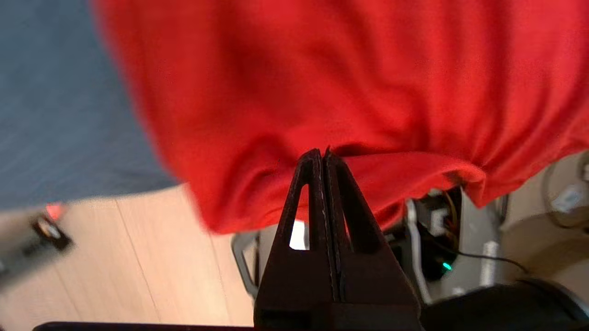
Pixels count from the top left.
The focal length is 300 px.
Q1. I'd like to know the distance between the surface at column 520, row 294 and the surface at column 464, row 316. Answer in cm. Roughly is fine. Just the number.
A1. 7

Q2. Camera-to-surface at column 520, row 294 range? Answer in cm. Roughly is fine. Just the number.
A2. 31

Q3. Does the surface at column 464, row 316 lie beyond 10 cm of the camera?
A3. yep

